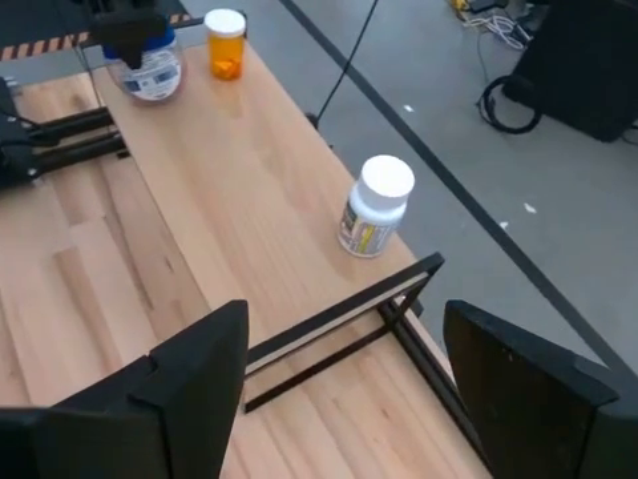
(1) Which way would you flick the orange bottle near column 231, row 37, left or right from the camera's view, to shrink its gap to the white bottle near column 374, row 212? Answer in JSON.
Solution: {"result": "right"}
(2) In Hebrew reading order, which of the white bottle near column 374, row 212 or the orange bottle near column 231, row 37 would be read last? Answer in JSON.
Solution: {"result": "the orange bottle"}
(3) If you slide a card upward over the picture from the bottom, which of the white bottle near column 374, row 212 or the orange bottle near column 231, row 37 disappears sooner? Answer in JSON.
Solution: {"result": "the white bottle"}
